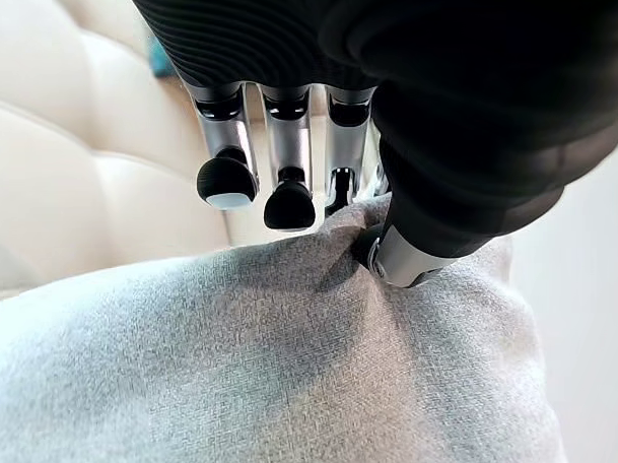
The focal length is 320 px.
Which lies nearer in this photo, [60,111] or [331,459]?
[331,459]

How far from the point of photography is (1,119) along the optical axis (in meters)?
0.308

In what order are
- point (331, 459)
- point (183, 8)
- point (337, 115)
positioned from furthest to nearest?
point (337, 115), point (331, 459), point (183, 8)

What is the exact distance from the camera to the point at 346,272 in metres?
0.110

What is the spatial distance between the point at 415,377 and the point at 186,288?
0.083 meters

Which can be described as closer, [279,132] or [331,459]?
[331,459]

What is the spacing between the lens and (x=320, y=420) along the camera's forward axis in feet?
0.319

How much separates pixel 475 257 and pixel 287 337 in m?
0.082

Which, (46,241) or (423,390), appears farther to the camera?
(46,241)

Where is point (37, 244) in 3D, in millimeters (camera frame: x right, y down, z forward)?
(-253, 12, 304)

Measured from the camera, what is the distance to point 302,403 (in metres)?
0.098

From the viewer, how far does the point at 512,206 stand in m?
0.061

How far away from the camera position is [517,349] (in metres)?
0.114

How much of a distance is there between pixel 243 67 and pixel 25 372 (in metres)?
0.120

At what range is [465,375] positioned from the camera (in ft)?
0.351

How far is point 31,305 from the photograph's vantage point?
0.123 metres

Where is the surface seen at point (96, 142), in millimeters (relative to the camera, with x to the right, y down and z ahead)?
(-258, -107, 404)

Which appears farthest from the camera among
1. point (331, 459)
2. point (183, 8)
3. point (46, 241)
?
point (46, 241)

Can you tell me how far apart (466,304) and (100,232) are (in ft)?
1.283

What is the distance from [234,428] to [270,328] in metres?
0.032

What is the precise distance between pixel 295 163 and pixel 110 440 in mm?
123

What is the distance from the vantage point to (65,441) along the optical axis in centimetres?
9.6

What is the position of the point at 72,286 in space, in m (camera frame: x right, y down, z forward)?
(-0.090, 0.021, 0.123)
